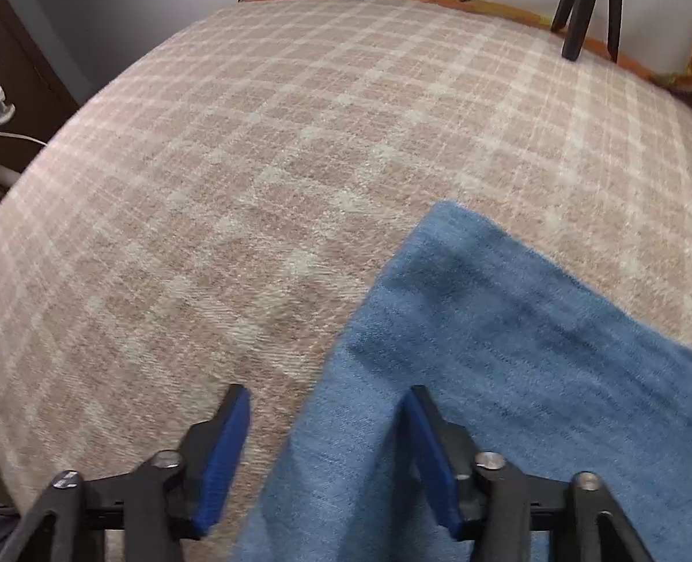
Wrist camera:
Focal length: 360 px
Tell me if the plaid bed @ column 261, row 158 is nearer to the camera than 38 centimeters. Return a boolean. True
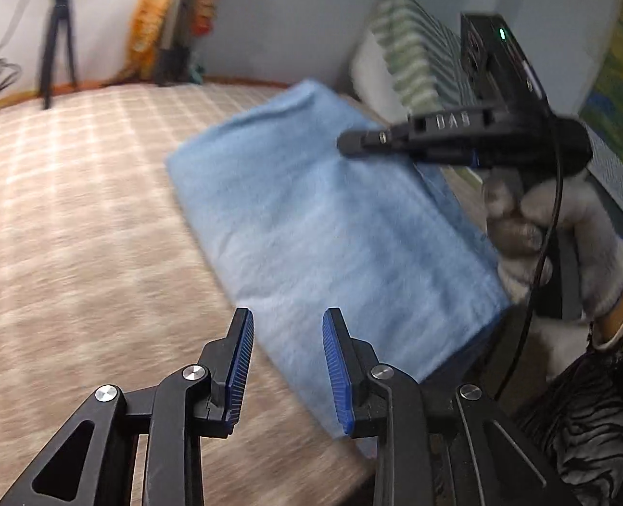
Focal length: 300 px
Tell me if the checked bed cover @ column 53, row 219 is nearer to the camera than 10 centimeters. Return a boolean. False
